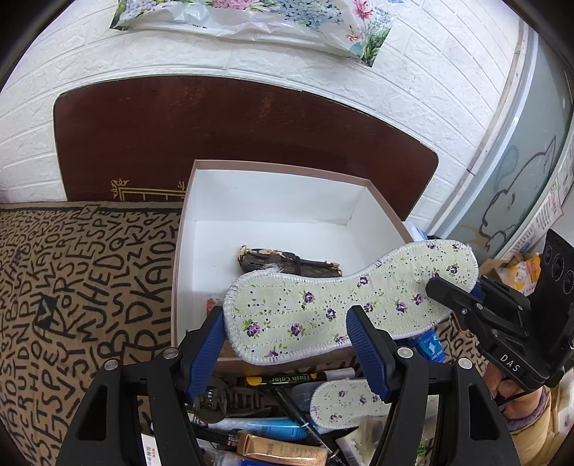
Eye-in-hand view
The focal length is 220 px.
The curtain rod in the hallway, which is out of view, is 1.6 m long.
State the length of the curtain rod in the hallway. The curtain rod in the hallway is 1.6 m long.
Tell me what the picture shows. A black gripper holds a floral-patterned fabric item in front of an open box with a white interior, with assorted small items in the foreground.
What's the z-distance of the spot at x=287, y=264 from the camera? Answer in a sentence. The distance between the camera and the spot at x=287, y=264 comes out to 30.8 centimetres.
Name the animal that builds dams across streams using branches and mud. The beaver
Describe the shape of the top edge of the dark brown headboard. Gently curved, like an arch
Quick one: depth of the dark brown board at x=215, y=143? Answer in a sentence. As far as I can tell, the dark brown board at x=215, y=143 is 33.3 centimetres from the camera.
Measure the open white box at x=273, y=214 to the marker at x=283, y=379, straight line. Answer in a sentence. The actual distance between the open white box at x=273, y=214 and the marker at x=283, y=379 is close to 27.3 centimetres.
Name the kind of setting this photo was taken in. A bedroom, on a bed
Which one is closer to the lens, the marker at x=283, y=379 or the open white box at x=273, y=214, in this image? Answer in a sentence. Checking the marker at x=283, y=379 against the open white box at x=273, y=214, the one with less depth is the marker.
